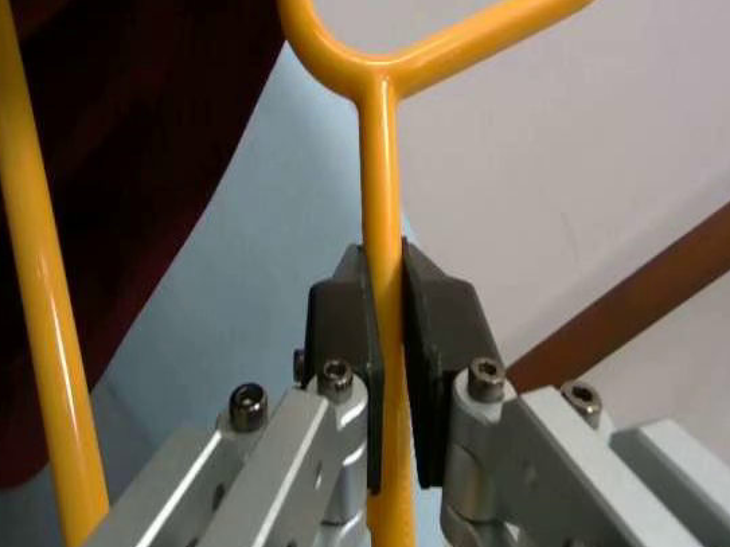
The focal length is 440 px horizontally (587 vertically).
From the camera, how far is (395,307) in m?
0.121

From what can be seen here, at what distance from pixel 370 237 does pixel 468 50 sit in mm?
54

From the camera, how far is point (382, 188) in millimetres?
126

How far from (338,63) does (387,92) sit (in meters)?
0.016

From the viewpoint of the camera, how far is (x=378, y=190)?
4.97 inches

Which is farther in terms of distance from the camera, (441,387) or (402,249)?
(402,249)

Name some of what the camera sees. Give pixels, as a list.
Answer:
- dark red garment (144, 75)
- hanger (379, 156)

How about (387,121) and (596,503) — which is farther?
(387,121)

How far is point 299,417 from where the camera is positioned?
0.073 m

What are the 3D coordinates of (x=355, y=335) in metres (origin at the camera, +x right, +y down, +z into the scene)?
(-0.002, 0.010, 0.096)

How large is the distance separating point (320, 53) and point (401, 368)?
71mm

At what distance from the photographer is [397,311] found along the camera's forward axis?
121 millimetres

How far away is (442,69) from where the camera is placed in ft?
0.436

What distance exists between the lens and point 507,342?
621mm

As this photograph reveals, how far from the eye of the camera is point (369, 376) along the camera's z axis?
89 mm

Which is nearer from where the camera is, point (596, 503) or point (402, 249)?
point (596, 503)

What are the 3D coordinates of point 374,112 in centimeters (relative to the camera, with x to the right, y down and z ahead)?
(0.3, -3.5, 12.6)

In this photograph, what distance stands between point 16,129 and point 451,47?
0.409 feet
